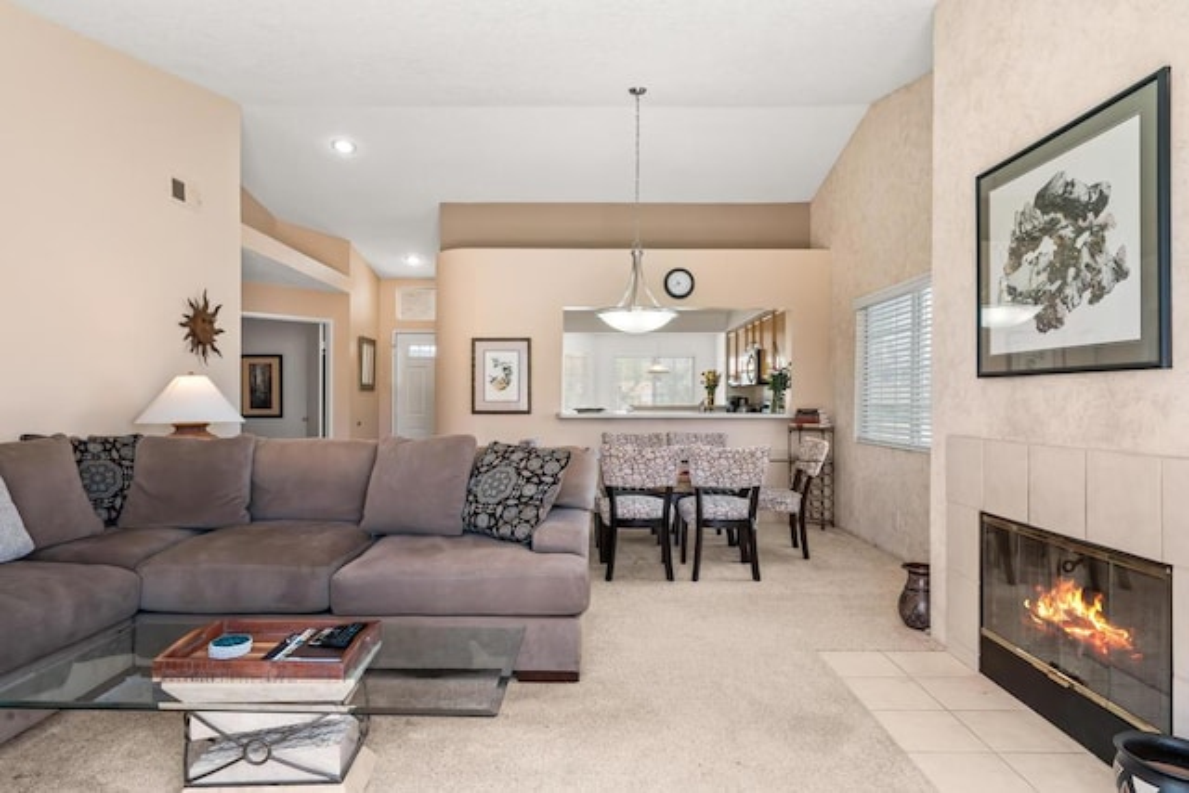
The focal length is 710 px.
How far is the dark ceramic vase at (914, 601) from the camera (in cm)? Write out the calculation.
Edge pixels: (914, 561), (914, 629)
Physical size: about 33.0 cm
Size in the image = 629 - 561 = 68 px
Distance = focal length * physical size / size in the image = 710 * 33.0 / 68 = 344.6 cm
